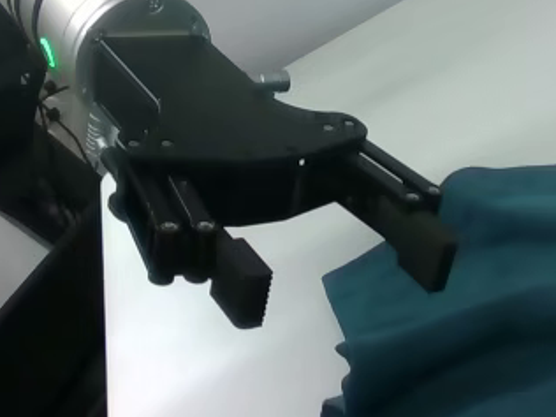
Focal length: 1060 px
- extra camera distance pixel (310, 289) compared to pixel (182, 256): 0.221 m
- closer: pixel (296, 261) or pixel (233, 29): pixel (296, 261)
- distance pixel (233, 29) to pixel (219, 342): 0.390 m
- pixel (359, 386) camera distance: 0.416 m
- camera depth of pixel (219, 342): 0.521 m
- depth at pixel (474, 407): 0.383 m
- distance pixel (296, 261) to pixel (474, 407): 0.186 m
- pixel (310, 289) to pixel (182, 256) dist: 0.226 m
